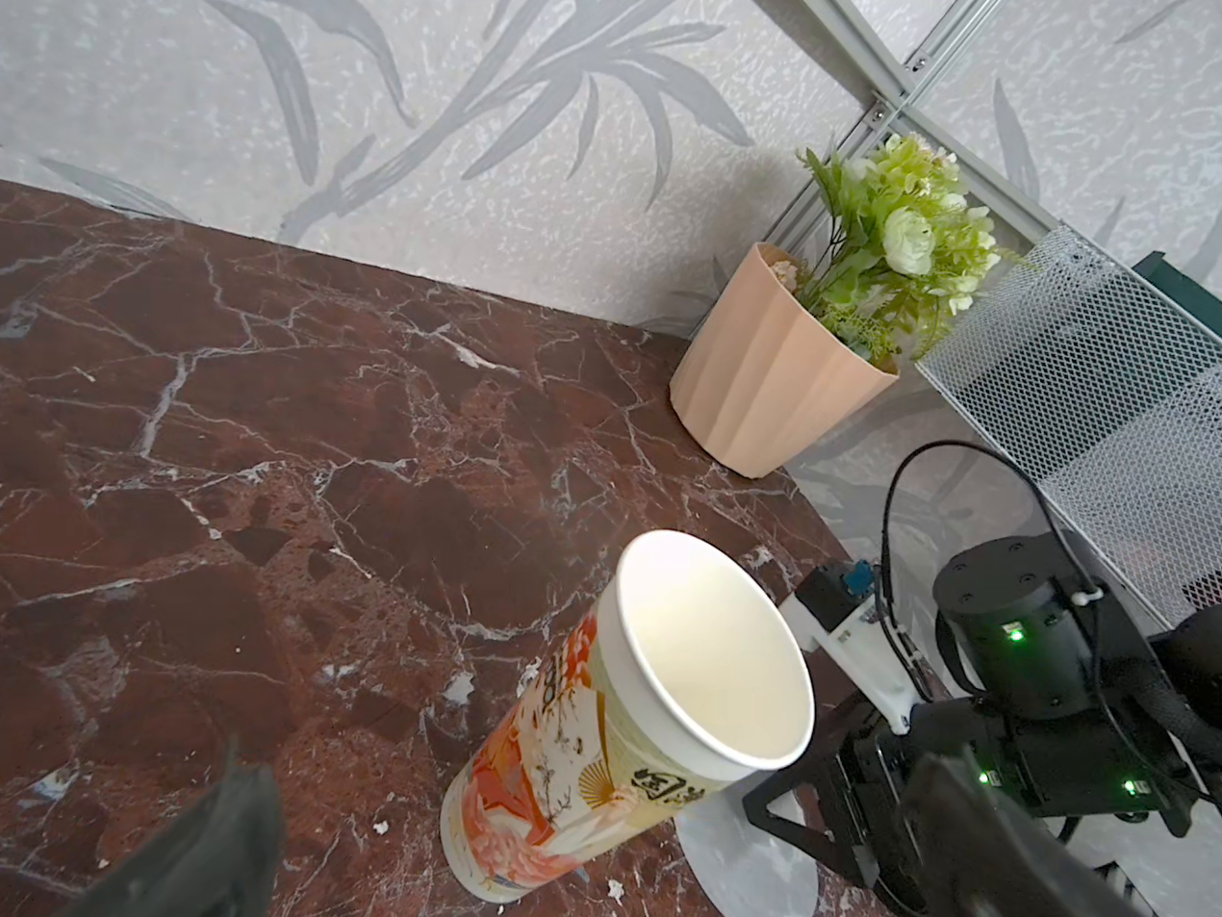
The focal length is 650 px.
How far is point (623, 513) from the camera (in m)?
0.559
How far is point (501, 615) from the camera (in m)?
0.409
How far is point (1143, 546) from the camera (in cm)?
57.0
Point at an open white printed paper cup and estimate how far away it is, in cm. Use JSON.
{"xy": [572, 777], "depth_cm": 23.5}
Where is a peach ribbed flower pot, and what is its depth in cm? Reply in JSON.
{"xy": [765, 377], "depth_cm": 65.4}
